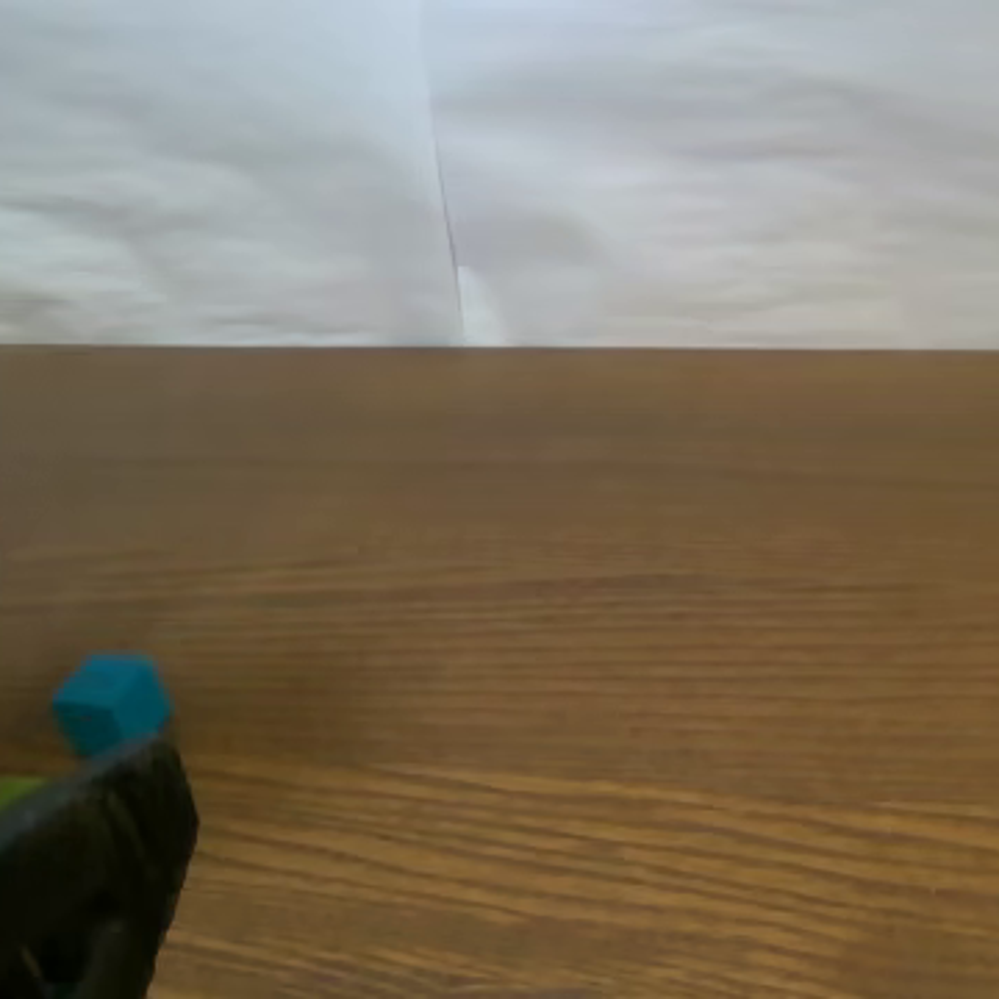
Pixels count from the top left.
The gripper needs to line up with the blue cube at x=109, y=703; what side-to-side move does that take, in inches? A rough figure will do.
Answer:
Left by 7 in.
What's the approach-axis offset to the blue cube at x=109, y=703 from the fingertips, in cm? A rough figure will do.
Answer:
18 cm.
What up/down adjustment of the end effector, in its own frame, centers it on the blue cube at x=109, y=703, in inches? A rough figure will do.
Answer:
Down by 6 in.
